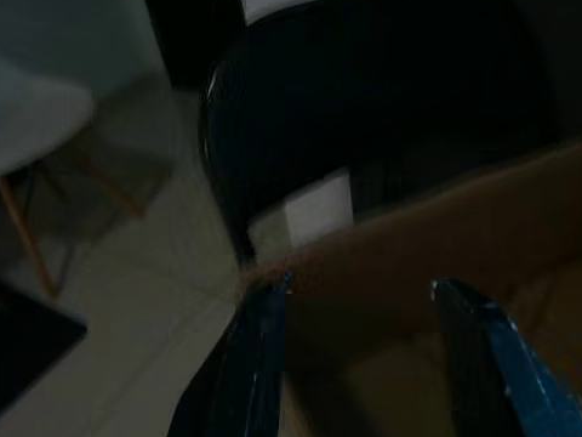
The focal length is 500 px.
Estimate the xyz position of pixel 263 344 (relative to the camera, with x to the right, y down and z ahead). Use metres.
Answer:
(-0.004, 0.021, 0.083)

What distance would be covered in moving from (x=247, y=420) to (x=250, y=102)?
1.397 feet

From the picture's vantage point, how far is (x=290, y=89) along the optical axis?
1.595ft

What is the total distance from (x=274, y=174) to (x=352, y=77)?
0.13 m

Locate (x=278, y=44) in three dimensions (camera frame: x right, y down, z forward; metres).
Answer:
(-0.011, -0.164, 0.477)

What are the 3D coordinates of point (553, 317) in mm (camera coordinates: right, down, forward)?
(284, 107, 514)

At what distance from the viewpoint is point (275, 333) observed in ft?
0.30

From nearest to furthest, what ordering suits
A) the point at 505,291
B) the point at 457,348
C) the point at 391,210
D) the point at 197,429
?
the point at 197,429 → the point at 457,348 → the point at 391,210 → the point at 505,291

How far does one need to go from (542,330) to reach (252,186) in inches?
13.29

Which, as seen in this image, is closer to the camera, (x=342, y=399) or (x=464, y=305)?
(x=464, y=305)

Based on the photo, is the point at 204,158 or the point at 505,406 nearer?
the point at 505,406

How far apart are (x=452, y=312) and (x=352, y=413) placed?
405 mm

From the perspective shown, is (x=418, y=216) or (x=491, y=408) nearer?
(x=491, y=408)

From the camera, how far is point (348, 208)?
0.80 m

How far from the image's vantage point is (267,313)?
0.09 meters

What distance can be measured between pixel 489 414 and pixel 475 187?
40.3 centimetres

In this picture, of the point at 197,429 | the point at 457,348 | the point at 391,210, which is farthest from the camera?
the point at 391,210

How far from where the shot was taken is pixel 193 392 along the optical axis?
77 mm

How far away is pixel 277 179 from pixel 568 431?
438mm

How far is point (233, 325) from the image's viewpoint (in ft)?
0.30

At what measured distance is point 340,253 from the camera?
1.379ft

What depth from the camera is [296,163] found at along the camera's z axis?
19.61 inches

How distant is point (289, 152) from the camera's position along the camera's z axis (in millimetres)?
493
